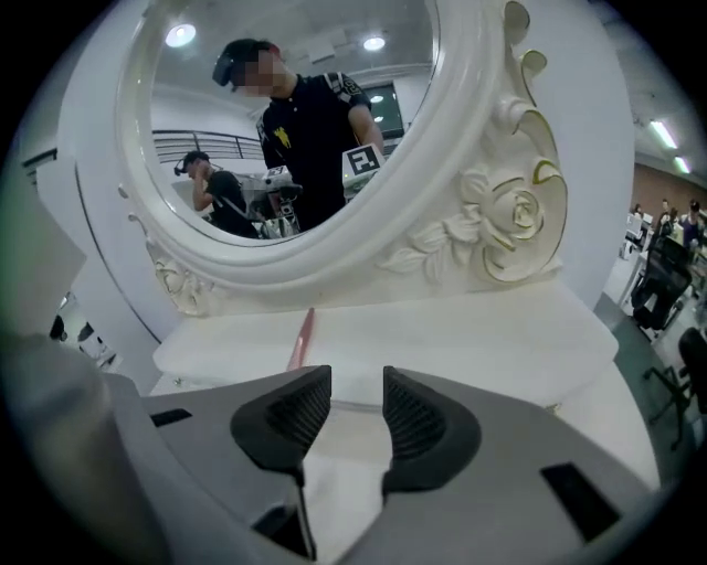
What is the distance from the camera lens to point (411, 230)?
0.151 metres

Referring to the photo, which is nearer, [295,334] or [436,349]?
[436,349]

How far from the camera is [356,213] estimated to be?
0.454 feet

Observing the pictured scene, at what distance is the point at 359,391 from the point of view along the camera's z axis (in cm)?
12.4

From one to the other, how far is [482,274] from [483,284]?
0.016 meters

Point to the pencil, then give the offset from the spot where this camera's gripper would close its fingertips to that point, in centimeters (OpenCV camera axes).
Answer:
[301, 337], offset (-5.9, 0.7, 7.4)

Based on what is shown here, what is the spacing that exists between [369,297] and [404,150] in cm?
15.9

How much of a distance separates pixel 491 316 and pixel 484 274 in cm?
4.9

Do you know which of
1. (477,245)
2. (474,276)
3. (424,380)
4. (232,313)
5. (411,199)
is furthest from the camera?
(232,313)

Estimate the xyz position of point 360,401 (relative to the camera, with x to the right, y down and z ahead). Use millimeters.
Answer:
(1, 92, 117)

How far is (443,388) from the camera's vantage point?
73mm

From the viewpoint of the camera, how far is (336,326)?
0.196 metres

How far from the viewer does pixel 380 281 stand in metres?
0.194

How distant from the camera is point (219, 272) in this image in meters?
0.185

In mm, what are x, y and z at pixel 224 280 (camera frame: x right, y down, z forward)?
(-185, -5, 194)

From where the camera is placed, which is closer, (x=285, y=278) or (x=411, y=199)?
(x=411, y=199)

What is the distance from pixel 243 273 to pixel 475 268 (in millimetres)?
275

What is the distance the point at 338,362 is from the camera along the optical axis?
0.152m
